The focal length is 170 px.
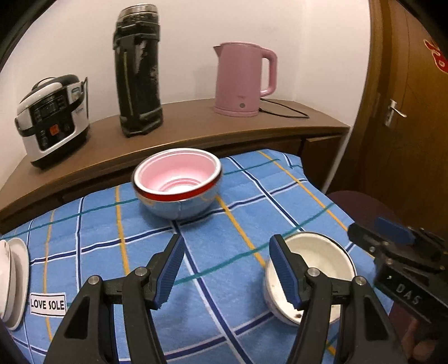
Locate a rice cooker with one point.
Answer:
(53, 117)

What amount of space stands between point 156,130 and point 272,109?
440 millimetres

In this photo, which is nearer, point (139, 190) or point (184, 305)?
point (184, 305)

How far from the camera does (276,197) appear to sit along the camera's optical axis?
0.28 m

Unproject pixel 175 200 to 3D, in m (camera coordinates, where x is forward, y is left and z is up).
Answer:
(0.182, 0.054, -0.009)

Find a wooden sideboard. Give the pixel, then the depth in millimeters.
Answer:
[196,125], 394 millimeters

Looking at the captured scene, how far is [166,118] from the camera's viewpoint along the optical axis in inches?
17.40

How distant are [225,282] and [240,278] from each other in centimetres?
1.7

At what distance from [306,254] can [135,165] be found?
12.99 inches

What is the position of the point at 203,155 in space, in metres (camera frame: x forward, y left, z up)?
(0.260, 0.034, 0.058)

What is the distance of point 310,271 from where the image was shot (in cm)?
7.3

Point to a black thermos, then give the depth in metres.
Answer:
(138,69), 0.259 metres

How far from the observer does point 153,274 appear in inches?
2.84

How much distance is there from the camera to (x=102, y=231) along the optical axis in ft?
0.66

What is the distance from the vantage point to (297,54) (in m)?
0.66

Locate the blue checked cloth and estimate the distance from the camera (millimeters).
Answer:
(93, 224), 207 millimeters

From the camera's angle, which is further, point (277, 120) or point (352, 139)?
point (352, 139)

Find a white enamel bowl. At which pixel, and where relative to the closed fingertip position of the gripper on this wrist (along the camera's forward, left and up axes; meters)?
(322, 260), offset (0.040, -0.116, -0.047)

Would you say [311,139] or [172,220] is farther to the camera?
[311,139]

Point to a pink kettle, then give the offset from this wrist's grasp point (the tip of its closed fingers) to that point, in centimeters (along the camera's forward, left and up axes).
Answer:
(241,81), offset (27.7, -4.4, 34.6)

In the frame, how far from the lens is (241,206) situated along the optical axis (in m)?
0.26

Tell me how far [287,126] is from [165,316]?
0.50m

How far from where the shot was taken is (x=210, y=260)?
7.65 inches
